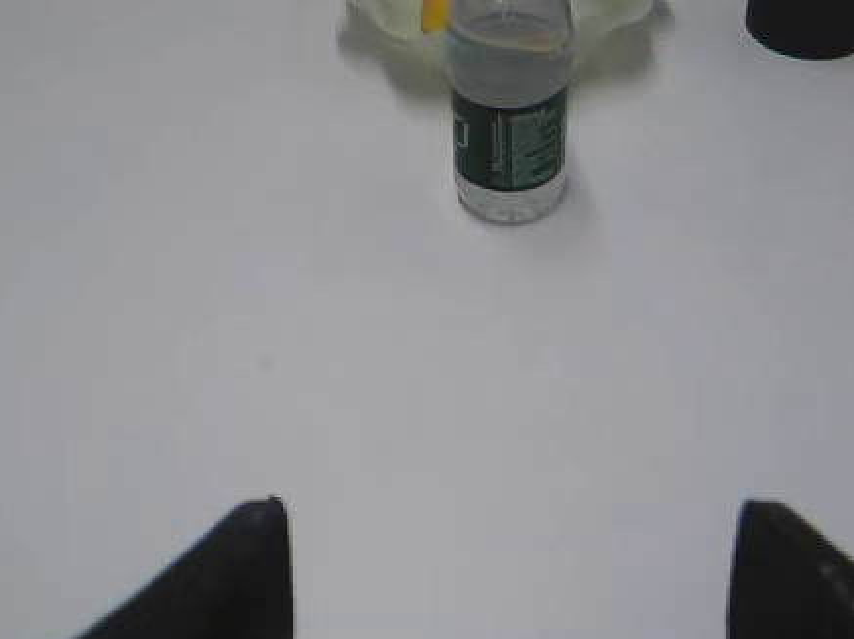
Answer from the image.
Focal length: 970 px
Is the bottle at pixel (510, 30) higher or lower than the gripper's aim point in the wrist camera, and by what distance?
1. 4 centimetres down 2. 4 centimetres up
2
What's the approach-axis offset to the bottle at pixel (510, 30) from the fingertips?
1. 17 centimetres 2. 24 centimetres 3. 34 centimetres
3
